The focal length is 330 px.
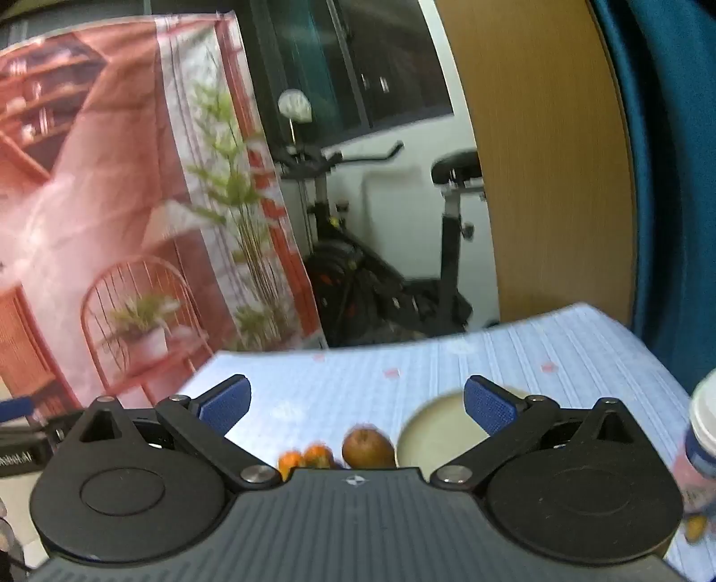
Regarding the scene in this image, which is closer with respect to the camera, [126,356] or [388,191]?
[126,356]

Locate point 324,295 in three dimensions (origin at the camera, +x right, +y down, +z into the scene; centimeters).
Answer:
(-13.7, -1.1, 152.1)

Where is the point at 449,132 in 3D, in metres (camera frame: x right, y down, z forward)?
(0.368, -0.640, 1.154)

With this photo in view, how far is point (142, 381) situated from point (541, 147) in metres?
1.232

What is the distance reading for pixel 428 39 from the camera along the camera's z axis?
3.563 feet

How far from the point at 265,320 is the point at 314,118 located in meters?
1.161

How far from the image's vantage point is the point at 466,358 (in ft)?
1.762

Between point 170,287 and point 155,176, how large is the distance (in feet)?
1.225

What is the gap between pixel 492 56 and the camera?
0.459 m

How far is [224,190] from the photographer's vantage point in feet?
3.591

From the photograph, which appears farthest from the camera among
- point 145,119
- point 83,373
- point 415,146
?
point 415,146

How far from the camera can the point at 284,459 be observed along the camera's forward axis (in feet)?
1.246

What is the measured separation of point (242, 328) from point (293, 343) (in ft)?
0.805

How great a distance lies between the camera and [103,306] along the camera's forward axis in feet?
2.649

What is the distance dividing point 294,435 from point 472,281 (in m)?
1.078

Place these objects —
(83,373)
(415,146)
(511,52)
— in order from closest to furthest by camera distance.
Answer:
(511,52), (83,373), (415,146)

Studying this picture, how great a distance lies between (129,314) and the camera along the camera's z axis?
0.873 meters

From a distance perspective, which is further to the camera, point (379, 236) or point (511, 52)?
point (379, 236)

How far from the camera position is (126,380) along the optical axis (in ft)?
2.837

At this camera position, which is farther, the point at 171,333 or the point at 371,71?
the point at 371,71

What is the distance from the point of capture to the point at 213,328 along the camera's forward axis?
1.109 m

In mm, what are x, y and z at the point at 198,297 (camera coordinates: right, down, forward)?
(-534, 1, 1059)

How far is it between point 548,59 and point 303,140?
154.9cm
